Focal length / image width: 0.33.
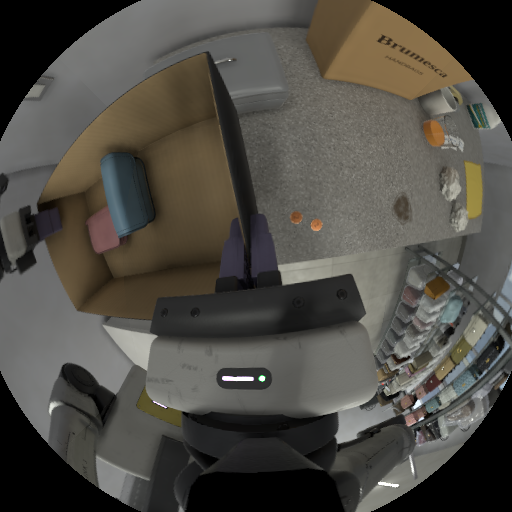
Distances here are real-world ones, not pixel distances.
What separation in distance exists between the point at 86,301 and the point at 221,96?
13.45 inches

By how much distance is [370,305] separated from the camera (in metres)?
1.568

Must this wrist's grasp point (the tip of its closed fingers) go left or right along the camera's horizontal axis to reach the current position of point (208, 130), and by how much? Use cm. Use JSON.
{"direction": "left", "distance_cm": 5.4}

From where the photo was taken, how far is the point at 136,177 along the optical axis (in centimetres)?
15.3

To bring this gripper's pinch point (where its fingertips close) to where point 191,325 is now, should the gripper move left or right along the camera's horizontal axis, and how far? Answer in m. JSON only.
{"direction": "left", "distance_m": 0.025}

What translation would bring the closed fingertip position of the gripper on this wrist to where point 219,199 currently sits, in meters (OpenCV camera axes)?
(-0.042, -0.051, 0.062)

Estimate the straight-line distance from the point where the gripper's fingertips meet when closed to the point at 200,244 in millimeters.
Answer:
113

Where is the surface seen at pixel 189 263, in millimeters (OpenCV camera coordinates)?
(-96, 11, 230)

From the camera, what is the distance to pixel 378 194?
0.922 ft

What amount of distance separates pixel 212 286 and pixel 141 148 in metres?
0.211

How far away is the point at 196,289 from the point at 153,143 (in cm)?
20.0

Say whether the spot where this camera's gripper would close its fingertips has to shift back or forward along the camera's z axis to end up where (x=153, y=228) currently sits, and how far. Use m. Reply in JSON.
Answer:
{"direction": "forward", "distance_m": 0.081}

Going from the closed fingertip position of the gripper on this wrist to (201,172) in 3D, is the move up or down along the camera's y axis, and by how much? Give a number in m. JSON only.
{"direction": "up", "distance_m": 0.084}

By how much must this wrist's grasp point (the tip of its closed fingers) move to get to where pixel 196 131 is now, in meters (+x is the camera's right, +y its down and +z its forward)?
(-0.070, -0.134, 0.027)

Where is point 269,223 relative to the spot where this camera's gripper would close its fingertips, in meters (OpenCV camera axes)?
(0.029, -0.047, 0.196)

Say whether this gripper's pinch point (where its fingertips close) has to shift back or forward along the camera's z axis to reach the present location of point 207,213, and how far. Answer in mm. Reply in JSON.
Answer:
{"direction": "forward", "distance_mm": 70}

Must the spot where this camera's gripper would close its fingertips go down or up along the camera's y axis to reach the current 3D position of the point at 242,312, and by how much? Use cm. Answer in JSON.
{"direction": "down", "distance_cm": 3.9}

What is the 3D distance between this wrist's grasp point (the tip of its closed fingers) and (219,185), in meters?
0.096

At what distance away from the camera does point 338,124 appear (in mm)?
232

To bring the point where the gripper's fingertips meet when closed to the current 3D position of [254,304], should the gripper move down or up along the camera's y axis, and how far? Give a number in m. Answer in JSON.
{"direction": "down", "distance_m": 0.036}
